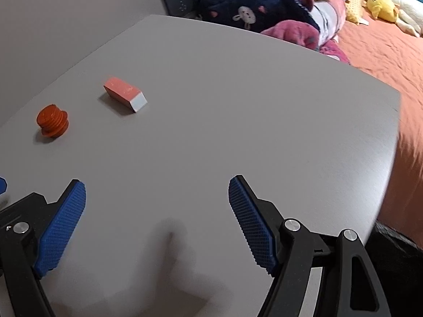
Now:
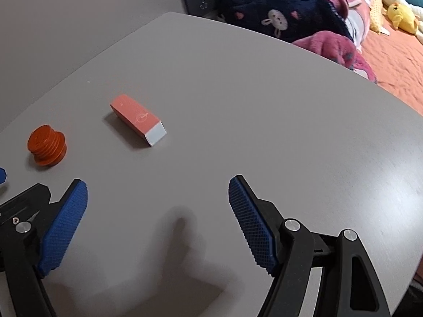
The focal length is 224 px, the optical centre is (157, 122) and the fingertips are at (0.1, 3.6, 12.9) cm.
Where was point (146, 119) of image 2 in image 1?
[131, 91]
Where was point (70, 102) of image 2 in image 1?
[70, 90]
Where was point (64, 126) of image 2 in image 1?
[66, 107]
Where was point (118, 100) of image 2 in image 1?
[110, 81]
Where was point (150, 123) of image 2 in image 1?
[134, 94]
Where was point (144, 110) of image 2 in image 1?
[130, 86]
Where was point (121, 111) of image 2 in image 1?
[112, 89]
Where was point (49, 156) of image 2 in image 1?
[54, 128]
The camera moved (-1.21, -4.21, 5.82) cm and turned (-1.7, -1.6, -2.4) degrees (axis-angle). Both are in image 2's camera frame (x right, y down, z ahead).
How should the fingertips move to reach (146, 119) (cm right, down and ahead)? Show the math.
Match in image 1: (131, 91)
Lens distortion: small
With the camera's turn undone = (131, 91) rotated by (1.7, 1.6, 2.4) degrees = (139, 83)
Parallax in y = 83 - 119 = -36 px
Pixels from centre = 83 - 122 = -39 px
Depth = (focal length * move down - pixels from centre * move ahead) / parallax = (224 * (-4.21) - (-39) * 5.82) / (-36) = (-943.04 - (-226.98)) / (-36) = -716.06 / (-36) = 19.9 cm
Right of the camera = (x - centre x) * depth / focal length = (146 - 157) * 19.9 / 224 = -1.0 cm
Down from the camera = (y - centre y) * depth / focal length = (119 - 122) * 19.9 / 224 = -0.3 cm
Offset = (right, down, depth) - fingertips = (-1.0, -0.3, 19.9) - (0.1, 3.6, 12.9) = (-1.1, -3.9, 7.0) cm
Between the fingers? no
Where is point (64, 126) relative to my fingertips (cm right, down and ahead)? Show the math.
Match in image 1: (66, 107)
Lens distortion: small
With the camera's turn undone = (66, 107) rotated by (1.7, 1.6, 2.4) degrees = (74, 97)
Parallax in y = 97 - 126 = -29 px
Pixels from centre = 97 - 122 = -25 px
Depth = (focal length * move down - pixels from centre * move ahead) / parallax = (224 * (-4.21) - (-25) * 5.82) / (-29) = (-943.04 - (-145.5)) / (-29) = -797.54 / (-29) = 27.5 cm
Right of the camera: about -12.1 cm
Down from the camera: about 0.4 cm
Offset = (right, down, depth) - fingertips = (-12.1, 0.4, 27.5) - (0.1, 3.6, 12.9) = (-12.2, -3.2, 14.6) cm
Between the fingers? no
